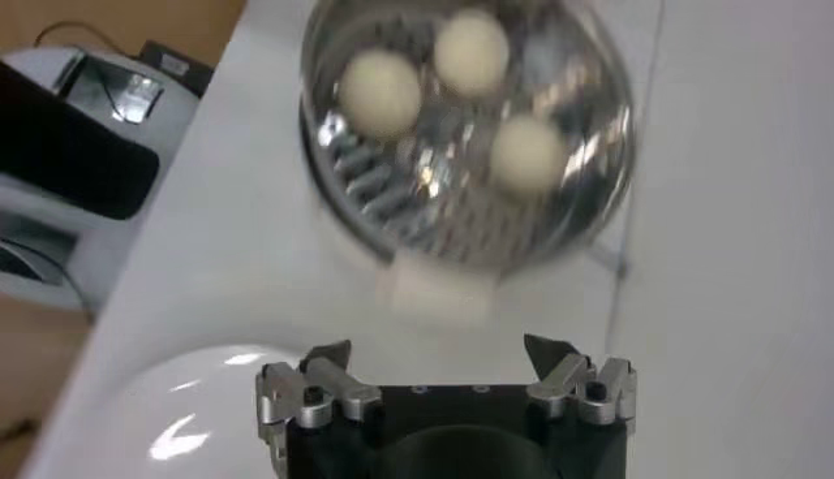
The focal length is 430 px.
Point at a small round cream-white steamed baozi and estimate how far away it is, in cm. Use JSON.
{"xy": [528, 155], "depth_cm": 39.8}
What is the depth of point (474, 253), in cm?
40.5
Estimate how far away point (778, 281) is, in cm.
66.3
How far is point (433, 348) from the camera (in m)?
0.522
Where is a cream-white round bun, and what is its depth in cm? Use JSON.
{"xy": [381, 96], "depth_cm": 35.9}
